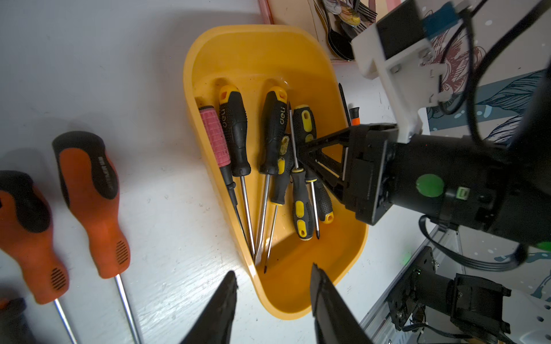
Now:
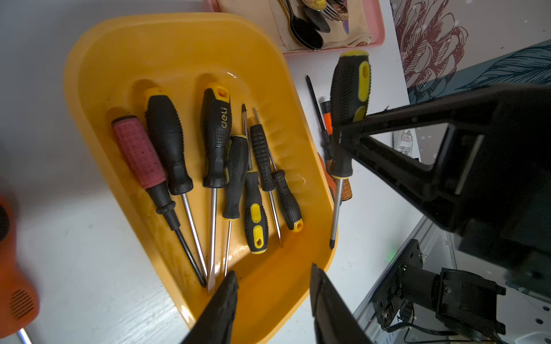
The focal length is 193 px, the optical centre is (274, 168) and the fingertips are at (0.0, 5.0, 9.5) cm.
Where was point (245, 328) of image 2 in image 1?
[287, 299]
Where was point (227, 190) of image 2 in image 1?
[276, 180]
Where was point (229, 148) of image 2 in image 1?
[282, 142]
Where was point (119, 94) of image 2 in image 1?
[201, 87]
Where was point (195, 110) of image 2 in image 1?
[260, 106]
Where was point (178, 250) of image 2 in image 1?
[236, 223]
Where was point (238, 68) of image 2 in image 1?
[291, 74]
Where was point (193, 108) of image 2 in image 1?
[258, 105]
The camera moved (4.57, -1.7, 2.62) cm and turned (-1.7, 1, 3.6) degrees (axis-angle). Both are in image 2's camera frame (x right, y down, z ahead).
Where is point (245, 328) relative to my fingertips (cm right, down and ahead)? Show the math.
In image 1: (287, 299)
Lens distortion: small
With the camera's turn undone = (287, 299) rotated by (1.7, -1, -3.6) degrees = (291, 290)
Shift in x = 291 - 245 = 46 px
Pixels from centre = 291 - 274 = 17 px
Depth = (focal length × move right - pixels from centre × move ahead) / shift = (193 × 4.57 - 17 × 2.62) / 46 = (882.01 - 44.54) / 46 = 837.47 / 46 = 18.2 cm
Right of the camera ≈ -2.7 cm
Down from the camera ≈ 14.1 cm
Offset = (right, down, depth) - fingertips = (-2.7, 14.1, 18.2) - (0.0, 5.0, 9.5) = (-2.7, 9.1, 8.7) cm
Between the fingers? no
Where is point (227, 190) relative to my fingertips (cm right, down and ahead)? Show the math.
In image 1: (276, 180)
Lens distortion: small
With the camera's turn undone = (276, 180) rotated by (1.7, -1, -3.6) degrees = (273, 174)
Shift in x = 273 - 227 = 46 px
Pixels from centre = 273 - 274 = -1 px
Depth = (focal length × move right - pixels from centre × move ahead) / shift = (193 × 4.57 - (-1) × 2.62) / 46 = (882.01 - (-2.62)) / 46 = 884.63 / 46 = 19.2 cm
Right of the camera = (x - centre x) × depth / focal length = (227 - 274) × 19.2 / 193 = -4.7 cm
Down from the camera = (y - centre y) × depth / focal length = (190 - 168) × 19.2 / 193 = 2.2 cm
Offset = (right, down, depth) - fingertips = (-4.7, 2.2, 19.2) - (0.0, 5.0, 9.5) = (-4.7, -2.8, 9.7) cm
Between the fingers? no
